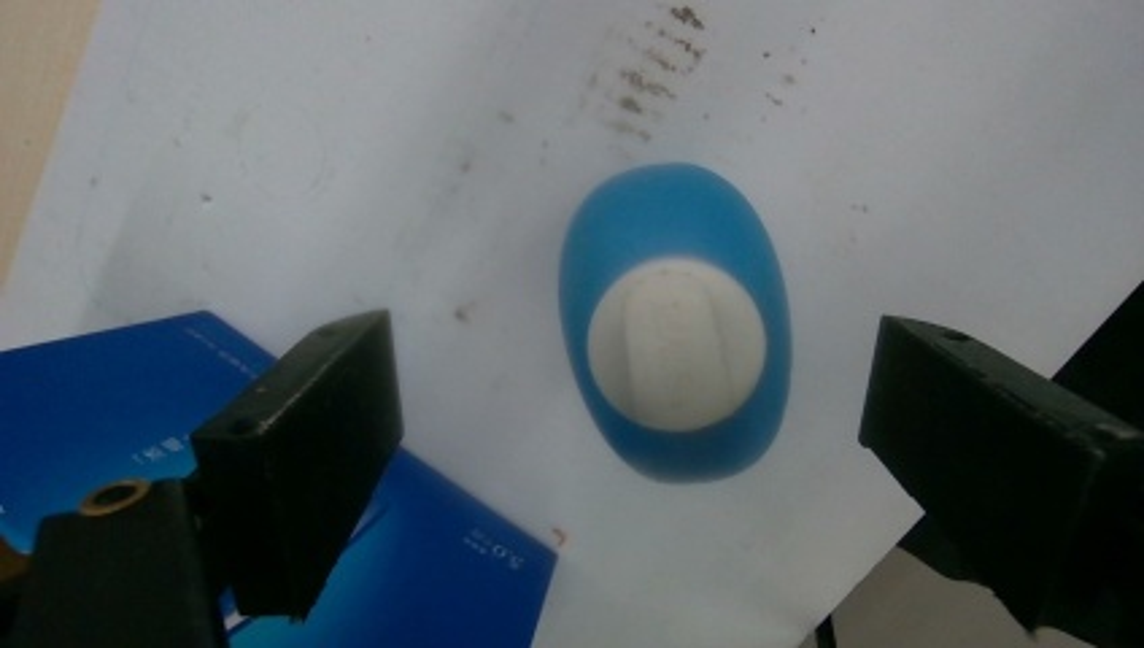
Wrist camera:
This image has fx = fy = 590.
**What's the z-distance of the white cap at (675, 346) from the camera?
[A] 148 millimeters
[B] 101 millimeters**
B

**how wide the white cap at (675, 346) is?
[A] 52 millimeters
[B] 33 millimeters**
B

